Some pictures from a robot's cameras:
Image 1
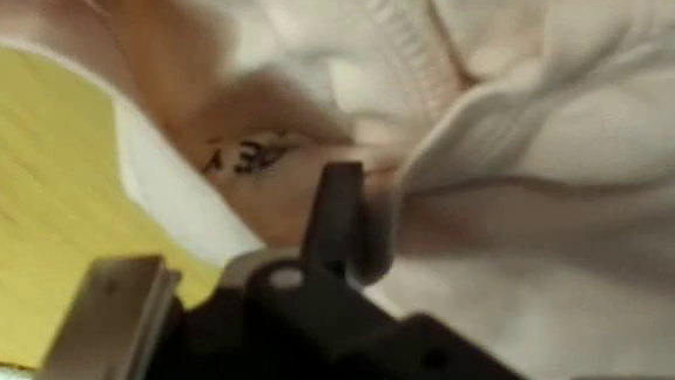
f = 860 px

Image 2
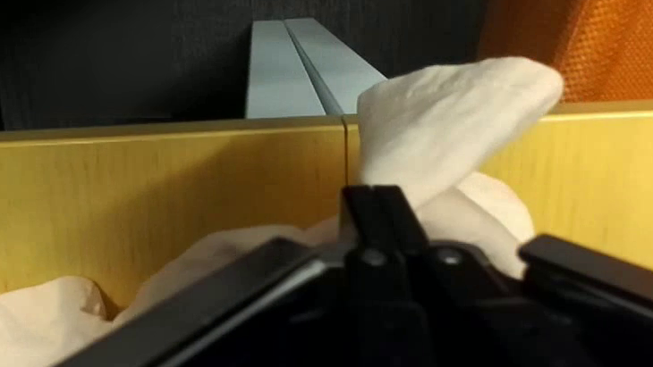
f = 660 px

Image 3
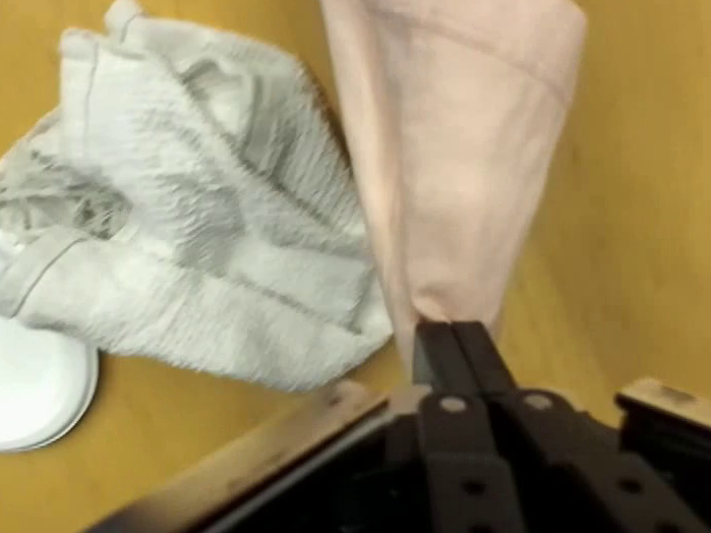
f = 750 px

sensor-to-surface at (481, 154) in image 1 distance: 16.4 centimeters
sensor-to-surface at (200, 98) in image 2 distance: 100.9 centimeters
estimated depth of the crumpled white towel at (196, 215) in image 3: 33.7 centimeters
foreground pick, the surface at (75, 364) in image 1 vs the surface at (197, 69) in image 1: the surface at (75, 364) in image 1
